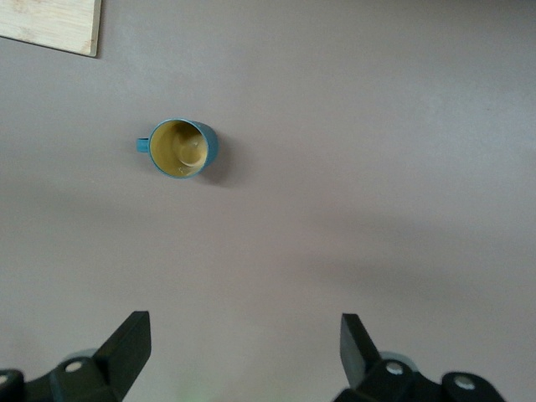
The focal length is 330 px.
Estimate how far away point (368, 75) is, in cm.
50.1
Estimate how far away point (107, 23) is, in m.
0.493
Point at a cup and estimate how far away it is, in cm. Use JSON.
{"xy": [181, 146], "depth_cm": 53.0}
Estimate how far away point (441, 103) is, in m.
0.507
